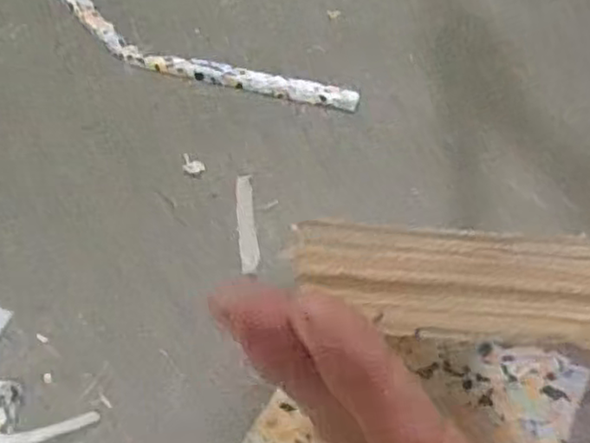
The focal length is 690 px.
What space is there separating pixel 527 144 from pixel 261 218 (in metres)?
0.320

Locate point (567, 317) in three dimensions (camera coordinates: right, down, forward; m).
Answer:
(0.066, 0.023, 0.168)

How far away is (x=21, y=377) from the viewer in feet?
1.991

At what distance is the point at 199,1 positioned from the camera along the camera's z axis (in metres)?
0.982

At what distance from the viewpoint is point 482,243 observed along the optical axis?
0.553 ft

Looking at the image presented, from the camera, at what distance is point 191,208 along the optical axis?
0.744 m

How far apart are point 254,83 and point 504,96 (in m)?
0.309

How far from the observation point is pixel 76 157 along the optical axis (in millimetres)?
793

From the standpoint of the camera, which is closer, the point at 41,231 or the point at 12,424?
the point at 12,424

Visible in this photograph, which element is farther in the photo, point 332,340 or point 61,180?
point 61,180

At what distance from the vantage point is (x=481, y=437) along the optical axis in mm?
563

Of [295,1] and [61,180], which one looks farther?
[295,1]

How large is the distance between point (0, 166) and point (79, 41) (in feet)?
0.716

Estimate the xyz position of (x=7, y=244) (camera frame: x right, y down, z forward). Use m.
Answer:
(-0.298, 0.023, 0.721)

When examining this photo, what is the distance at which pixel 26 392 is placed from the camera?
0.598 m

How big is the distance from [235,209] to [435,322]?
0.579 meters

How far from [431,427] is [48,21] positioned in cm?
92.5

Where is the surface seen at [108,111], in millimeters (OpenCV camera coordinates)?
(-224, -133, 833)

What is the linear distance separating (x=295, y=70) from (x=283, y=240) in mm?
277

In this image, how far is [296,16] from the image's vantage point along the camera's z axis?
0.965 m

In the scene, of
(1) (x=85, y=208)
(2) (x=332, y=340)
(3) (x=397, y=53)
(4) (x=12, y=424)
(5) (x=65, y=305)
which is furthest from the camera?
(3) (x=397, y=53)

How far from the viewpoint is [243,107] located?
0.839m

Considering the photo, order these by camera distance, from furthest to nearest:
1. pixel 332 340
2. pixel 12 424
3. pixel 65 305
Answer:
pixel 65 305 → pixel 12 424 → pixel 332 340
